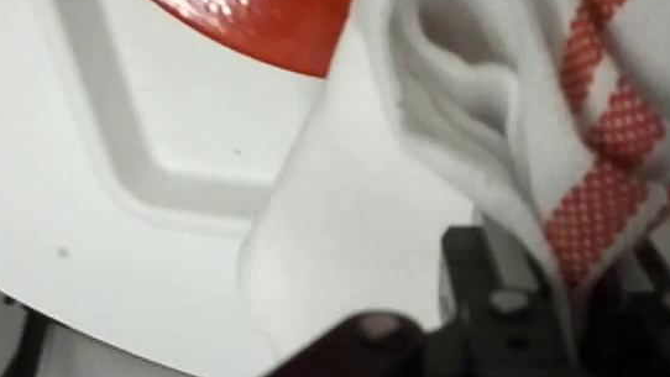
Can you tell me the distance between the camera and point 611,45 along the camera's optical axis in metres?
0.151

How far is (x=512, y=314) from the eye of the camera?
126 millimetres

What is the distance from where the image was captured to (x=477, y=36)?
6.17 inches

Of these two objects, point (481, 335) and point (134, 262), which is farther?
point (134, 262)

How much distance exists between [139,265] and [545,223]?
41.1cm

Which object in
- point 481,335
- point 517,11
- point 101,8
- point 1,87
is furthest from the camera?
point 1,87

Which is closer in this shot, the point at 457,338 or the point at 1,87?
the point at 457,338

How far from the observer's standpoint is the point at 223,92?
411mm

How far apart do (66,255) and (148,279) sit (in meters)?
0.061

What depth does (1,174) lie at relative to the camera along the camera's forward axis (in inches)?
20.77

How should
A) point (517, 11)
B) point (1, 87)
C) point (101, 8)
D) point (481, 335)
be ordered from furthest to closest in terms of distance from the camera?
1. point (1, 87)
2. point (101, 8)
3. point (517, 11)
4. point (481, 335)

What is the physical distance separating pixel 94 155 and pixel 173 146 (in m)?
0.037

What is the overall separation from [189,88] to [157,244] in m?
0.118

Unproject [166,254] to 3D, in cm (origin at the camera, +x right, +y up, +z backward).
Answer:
(-9.3, -3.6, -50.5)

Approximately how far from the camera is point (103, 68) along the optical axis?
16.52 inches

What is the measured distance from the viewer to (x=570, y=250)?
0.137 metres

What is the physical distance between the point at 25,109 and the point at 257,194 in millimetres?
140

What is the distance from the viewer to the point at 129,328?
22.40 inches

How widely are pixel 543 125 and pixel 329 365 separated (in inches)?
2.16

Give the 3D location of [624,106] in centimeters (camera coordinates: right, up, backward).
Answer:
(4.7, 1.3, -14.4)

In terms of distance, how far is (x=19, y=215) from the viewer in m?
0.547

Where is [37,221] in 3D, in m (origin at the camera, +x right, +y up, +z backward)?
(-0.175, -0.019, -0.542)
